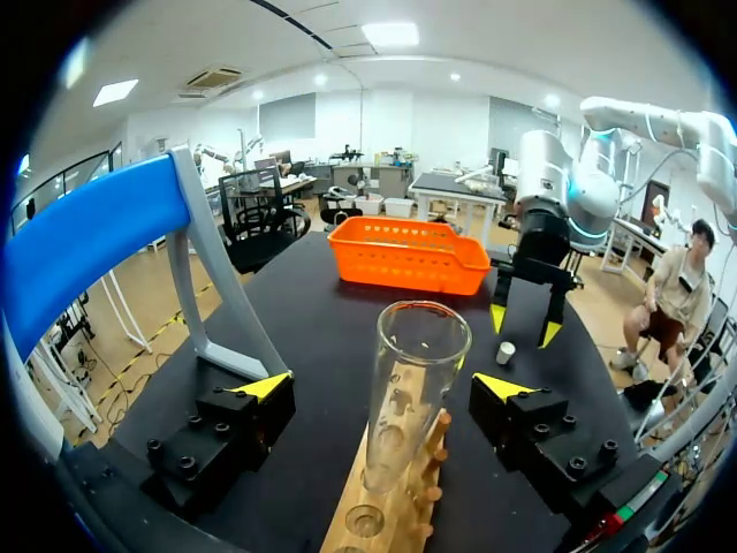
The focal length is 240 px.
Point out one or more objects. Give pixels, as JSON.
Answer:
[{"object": "clear test tube", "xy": [411, 386]}]

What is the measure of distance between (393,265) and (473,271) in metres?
0.140

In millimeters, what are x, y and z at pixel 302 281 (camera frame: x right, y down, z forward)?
(-152, -11, 465)

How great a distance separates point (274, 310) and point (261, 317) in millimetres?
26

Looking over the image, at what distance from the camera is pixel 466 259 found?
0.512m

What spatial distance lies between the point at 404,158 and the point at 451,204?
114.9 cm

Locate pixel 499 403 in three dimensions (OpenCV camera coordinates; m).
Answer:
(0.046, 0.045, 0.079)

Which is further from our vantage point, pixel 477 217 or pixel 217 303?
pixel 477 217

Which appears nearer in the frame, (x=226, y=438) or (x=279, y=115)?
(x=226, y=438)

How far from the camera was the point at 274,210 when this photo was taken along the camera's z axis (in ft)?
4.994

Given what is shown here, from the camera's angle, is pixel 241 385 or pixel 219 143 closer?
pixel 241 385

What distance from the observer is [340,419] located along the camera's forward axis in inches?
9.09

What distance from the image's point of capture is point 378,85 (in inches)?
148.00

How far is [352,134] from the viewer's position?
175.60 inches

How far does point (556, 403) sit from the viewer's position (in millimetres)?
65

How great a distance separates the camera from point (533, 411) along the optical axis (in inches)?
2.51

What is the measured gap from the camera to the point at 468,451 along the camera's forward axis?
0.643 feet

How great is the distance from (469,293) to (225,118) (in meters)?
6.058
